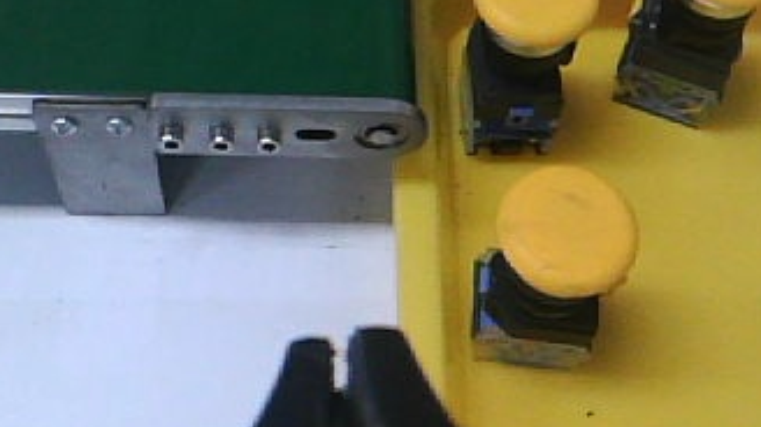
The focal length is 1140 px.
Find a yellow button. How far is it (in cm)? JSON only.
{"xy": [567, 230], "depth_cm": 30.3}
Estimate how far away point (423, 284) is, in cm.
34.6
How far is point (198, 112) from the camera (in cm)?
32.6
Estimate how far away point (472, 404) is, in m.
0.353
